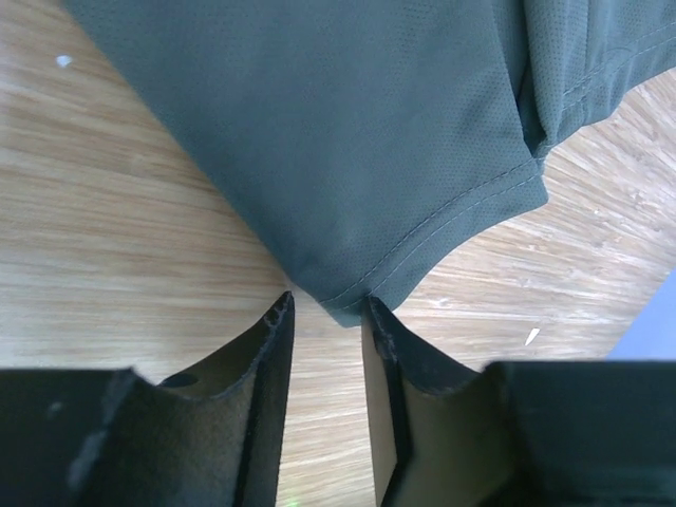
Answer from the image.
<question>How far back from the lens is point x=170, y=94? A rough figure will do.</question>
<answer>10cm</answer>
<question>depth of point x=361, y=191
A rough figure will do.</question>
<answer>14cm</answer>
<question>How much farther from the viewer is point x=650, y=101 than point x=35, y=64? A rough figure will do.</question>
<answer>12cm</answer>
